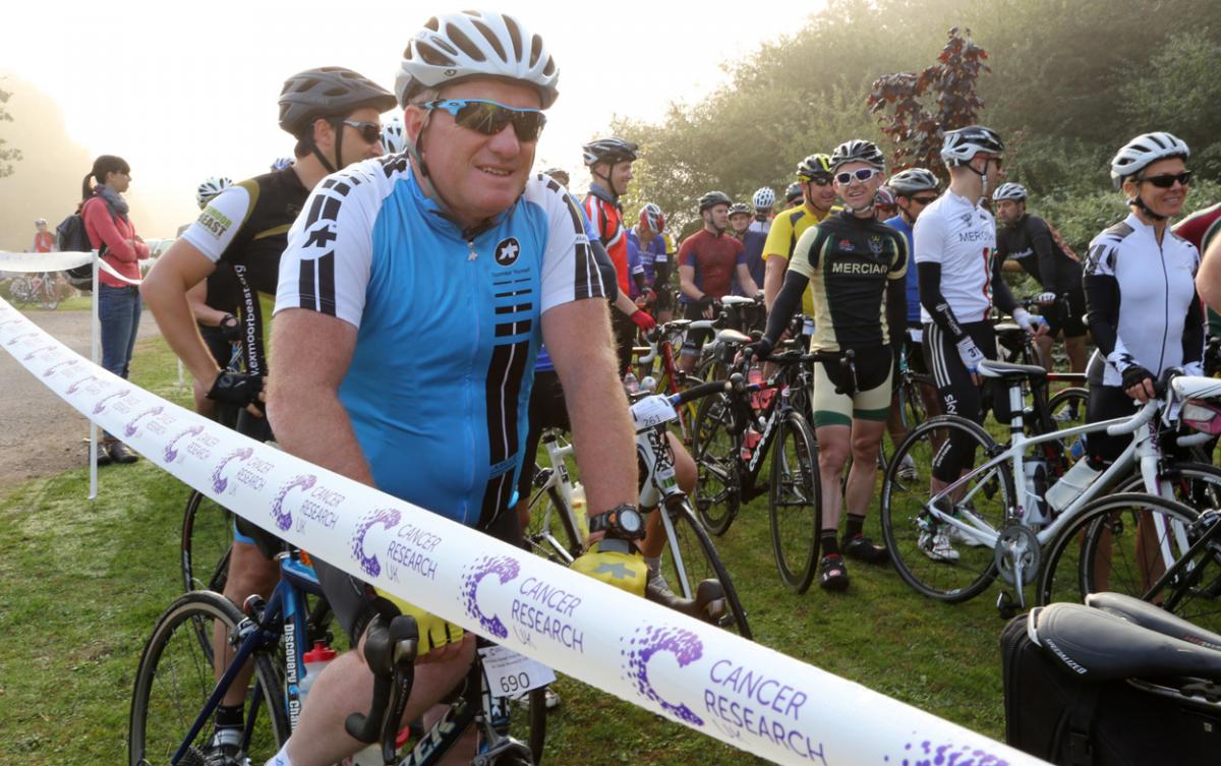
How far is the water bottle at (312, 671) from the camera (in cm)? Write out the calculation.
Edges: (335, 650), (299, 704)
True span ≈ 16.5 cm
Span in the image = √((335 - 299)² + (704 - 650)²) = 65 px
Focal length ≈ 1020 px
Distance from the camera = focal length × true span / span in the image = 1020 × 16.5 / 65 = 258.9 cm
